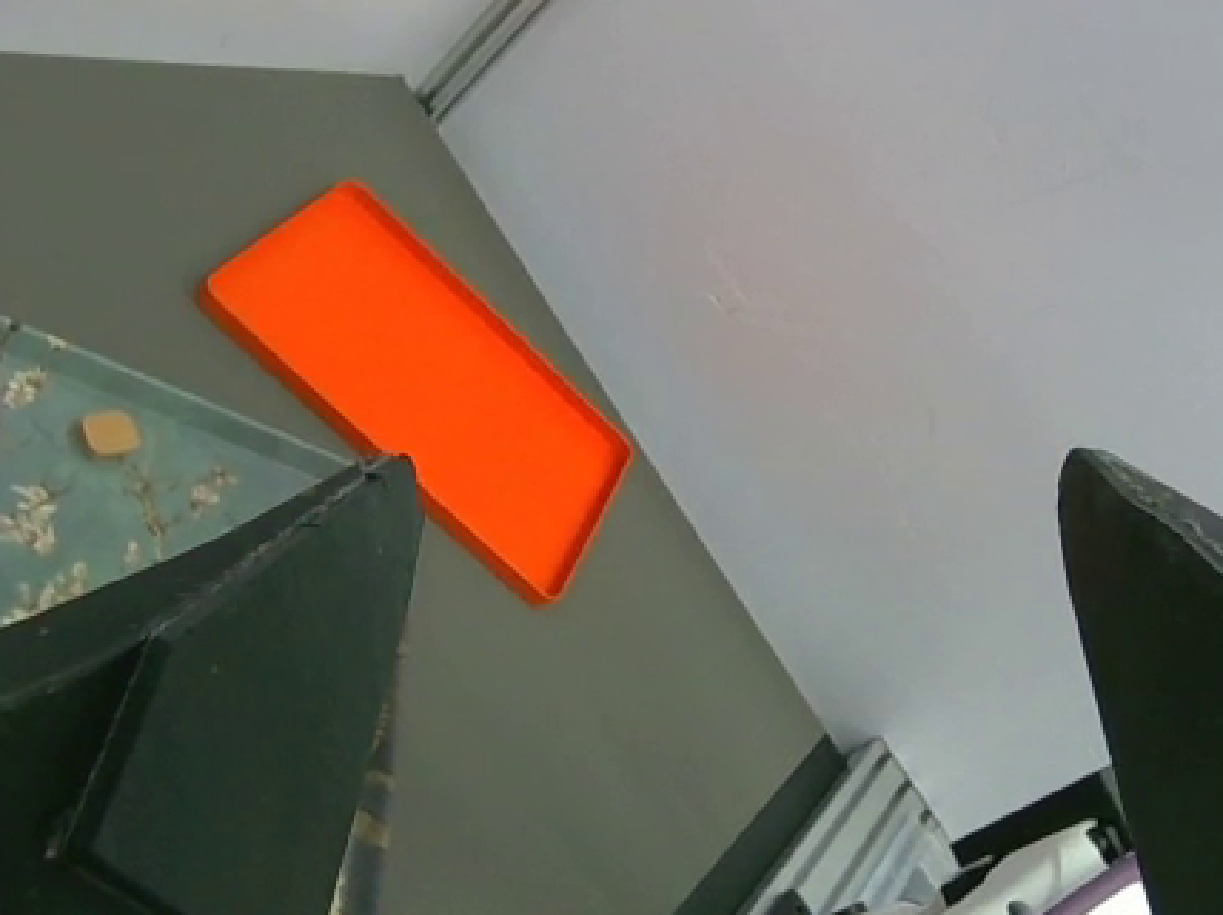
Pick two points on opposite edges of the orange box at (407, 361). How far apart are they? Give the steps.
True span: about 32.7 cm
Edge pixels: (268, 234), (592, 529)
Span in pixels = sqrt((592 - 268)^2 + (529 - 234)^2) = 438 px
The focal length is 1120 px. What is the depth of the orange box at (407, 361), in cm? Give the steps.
Distance from the camera = focal length * true span / span in pixels = 1120 * 32.7 / 438 = 83.6 cm
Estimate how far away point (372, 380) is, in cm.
79.2
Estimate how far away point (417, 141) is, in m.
1.007
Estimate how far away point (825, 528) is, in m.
0.975
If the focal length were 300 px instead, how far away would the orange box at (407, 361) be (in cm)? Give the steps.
Distance from the camera = focal length * true span / span in pixels = 300 * 32.7 / 438 = 22.4 cm
